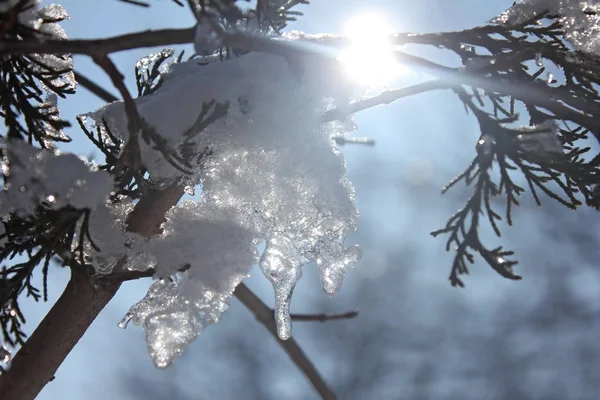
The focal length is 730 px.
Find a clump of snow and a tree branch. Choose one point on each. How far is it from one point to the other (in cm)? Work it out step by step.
Clump of snow: pixel (244, 188), depth ≈ 33.7 cm
Tree branch: pixel (383, 99), depth ≈ 28.7 cm
Offset across the image ≈ 6.8 cm
Depth offset = 33.7 - 28.7 = 5.0 cm
Total distance = √(offset across the image² + depth offset²) = √(6.8² + 5.0²) = 8.4 cm
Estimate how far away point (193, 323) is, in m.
0.316
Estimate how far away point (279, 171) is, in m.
0.330
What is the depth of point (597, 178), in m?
0.309
